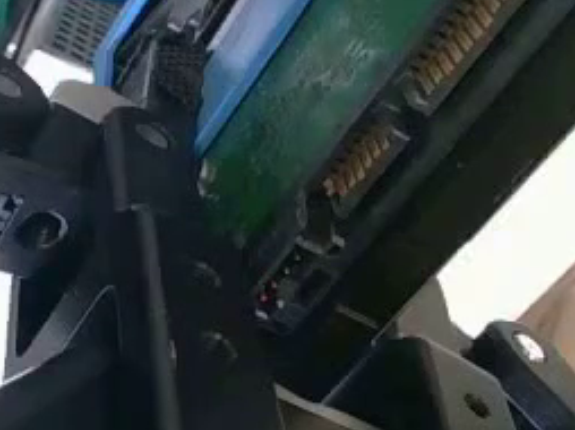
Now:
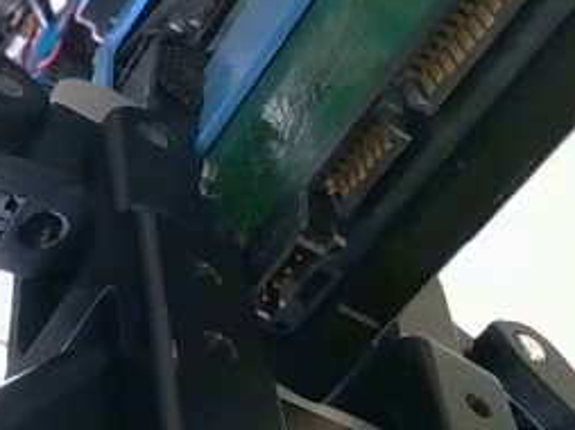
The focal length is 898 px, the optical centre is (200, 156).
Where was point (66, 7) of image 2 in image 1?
out of view
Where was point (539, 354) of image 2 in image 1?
on the gripper
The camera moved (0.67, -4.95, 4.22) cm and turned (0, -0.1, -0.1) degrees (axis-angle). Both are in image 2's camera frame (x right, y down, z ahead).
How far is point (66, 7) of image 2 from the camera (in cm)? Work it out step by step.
Same point in image 1: out of view, so can't triangulate
Depth by eye ≈ 28.2 cm
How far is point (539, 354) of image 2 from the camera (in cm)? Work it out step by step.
Same point in image 1: it moves with the camera, so can't triangulate
Depth by eye ≈ 11.6 cm
